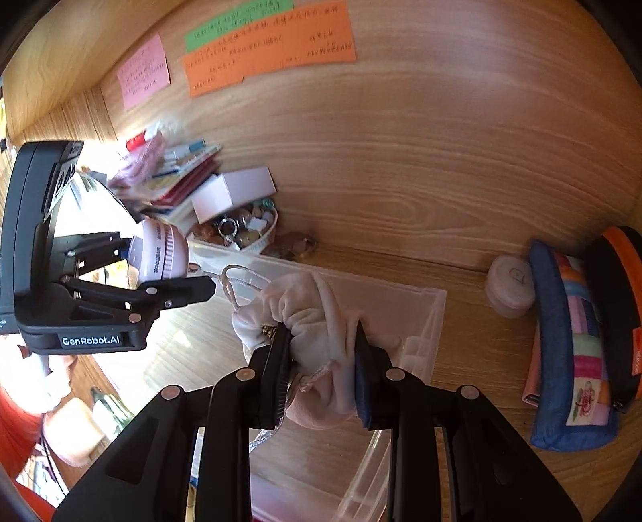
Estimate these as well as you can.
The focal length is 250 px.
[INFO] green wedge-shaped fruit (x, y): no green wedge-shaped fruit in view
